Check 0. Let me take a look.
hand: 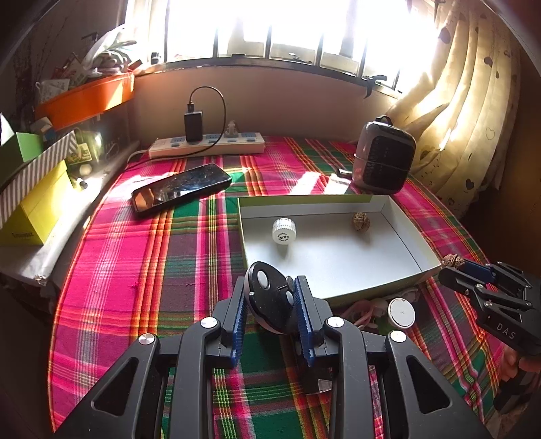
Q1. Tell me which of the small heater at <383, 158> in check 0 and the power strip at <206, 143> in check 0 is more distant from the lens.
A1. The power strip.

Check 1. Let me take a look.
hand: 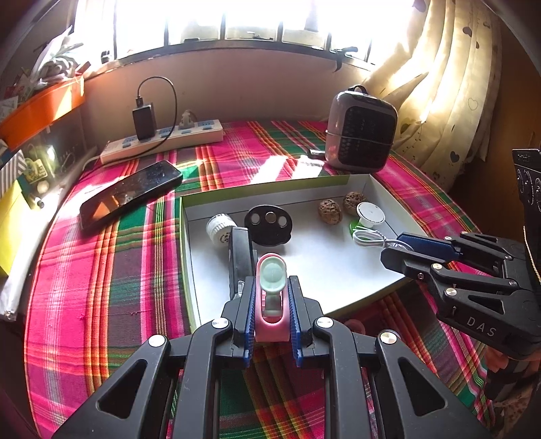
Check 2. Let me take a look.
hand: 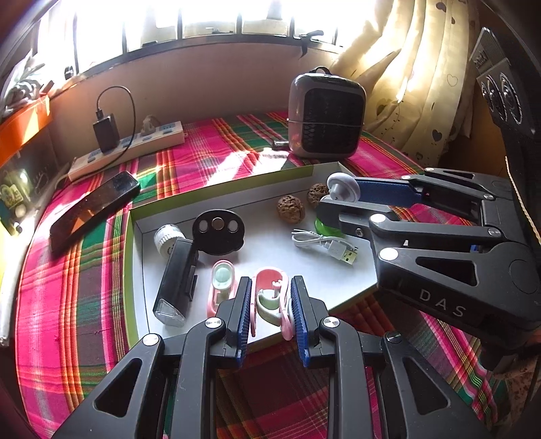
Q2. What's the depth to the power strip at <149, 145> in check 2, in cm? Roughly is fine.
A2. 31 cm.

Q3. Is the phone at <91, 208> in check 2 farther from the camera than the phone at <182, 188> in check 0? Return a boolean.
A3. False

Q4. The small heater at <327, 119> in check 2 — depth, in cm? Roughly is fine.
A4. 25 cm.

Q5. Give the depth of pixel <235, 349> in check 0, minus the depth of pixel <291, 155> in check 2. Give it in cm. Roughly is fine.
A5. -24 cm.

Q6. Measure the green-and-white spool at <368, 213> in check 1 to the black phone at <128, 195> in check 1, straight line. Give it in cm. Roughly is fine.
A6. 29 cm.

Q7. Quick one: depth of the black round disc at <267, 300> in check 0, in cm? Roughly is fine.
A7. 10 cm.

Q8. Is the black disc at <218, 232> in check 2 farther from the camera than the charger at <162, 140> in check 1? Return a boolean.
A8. False

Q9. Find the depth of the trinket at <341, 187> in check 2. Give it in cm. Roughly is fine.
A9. 13 cm.

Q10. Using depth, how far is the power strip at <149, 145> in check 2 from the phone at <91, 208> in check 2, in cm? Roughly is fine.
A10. 16 cm.

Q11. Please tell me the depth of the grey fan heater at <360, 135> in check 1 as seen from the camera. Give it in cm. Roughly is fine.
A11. 27 cm.

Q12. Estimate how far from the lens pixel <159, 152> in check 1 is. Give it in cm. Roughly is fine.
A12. 33 cm.

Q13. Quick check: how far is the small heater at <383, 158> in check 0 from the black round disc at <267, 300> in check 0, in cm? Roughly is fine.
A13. 34 cm.

